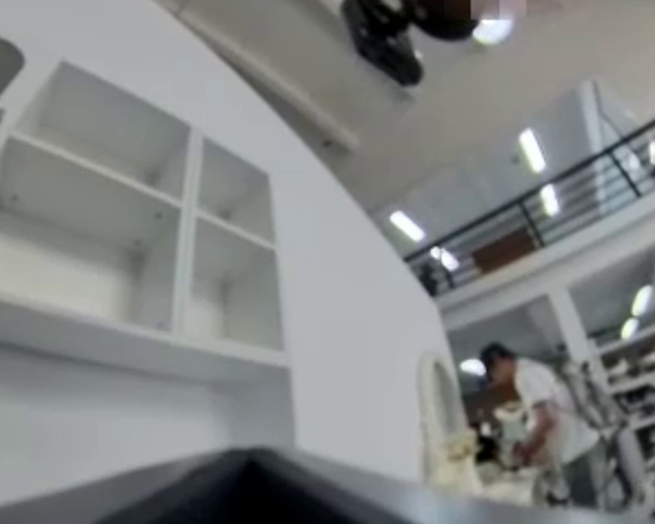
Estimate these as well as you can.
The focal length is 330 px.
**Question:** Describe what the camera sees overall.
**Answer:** The view is tilted and looks up at a white unit with open compartments on the left, with a large plain white surface next to it. On the right, a person in a light top and dark hair leans forward in a cluttered area. Above them is an upper level with a dark railing and bright ceiling lights.

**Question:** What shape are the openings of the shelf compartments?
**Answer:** Roughly rectangular.

**Question:** Using depth, how far is the hutch shelves at 87,247 from the point at 349,456? Answer in m.
**Answer:** 1.07 metres

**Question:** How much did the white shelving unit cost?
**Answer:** The photo can't tell me its price.

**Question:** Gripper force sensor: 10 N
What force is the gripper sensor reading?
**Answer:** 10 N.

